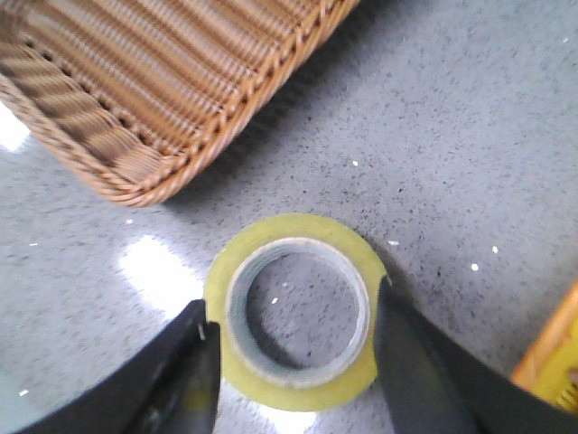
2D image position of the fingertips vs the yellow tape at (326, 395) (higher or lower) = higher
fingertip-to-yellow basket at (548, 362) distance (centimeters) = 17.3
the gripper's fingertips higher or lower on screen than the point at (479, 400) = higher
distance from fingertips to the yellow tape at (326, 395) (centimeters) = 14.2
